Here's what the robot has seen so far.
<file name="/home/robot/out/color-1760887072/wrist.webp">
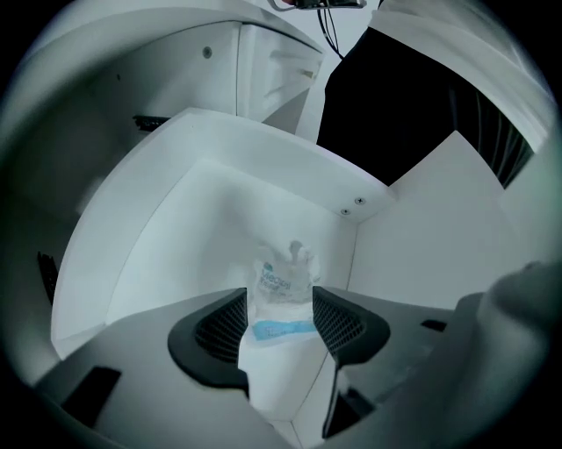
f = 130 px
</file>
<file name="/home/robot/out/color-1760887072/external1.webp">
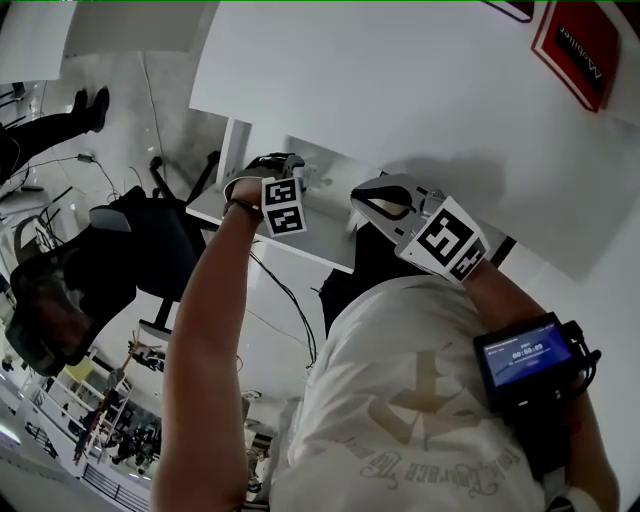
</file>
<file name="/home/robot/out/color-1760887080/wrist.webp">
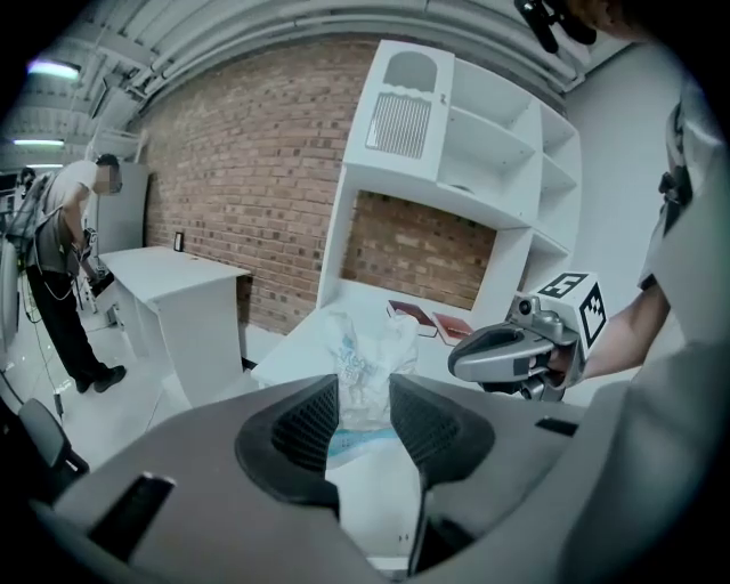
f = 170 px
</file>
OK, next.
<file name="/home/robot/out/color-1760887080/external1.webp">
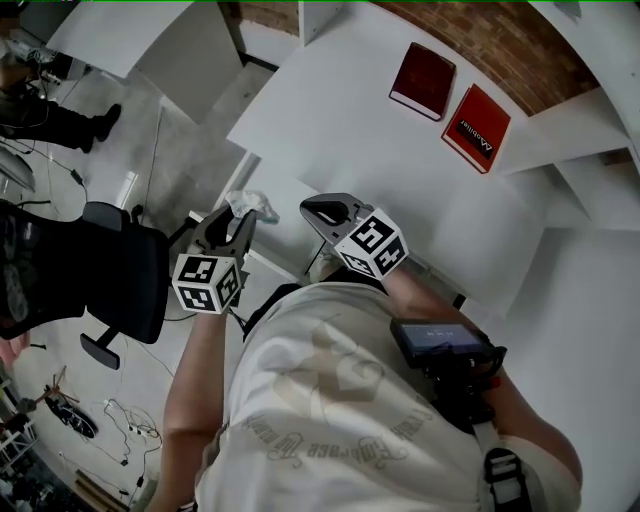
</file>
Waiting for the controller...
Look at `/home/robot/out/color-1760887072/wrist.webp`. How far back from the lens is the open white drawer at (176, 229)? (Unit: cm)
14.2 cm.
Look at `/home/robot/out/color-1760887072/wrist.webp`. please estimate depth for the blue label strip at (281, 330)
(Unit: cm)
12.5 cm.
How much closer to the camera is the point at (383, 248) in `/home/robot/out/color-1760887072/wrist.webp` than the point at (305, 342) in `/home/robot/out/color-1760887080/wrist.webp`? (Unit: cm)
28.8 cm.
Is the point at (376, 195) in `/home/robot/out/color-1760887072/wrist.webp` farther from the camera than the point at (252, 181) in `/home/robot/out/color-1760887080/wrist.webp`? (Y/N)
N.
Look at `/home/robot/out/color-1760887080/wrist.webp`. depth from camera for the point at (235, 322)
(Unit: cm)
90.7 cm.
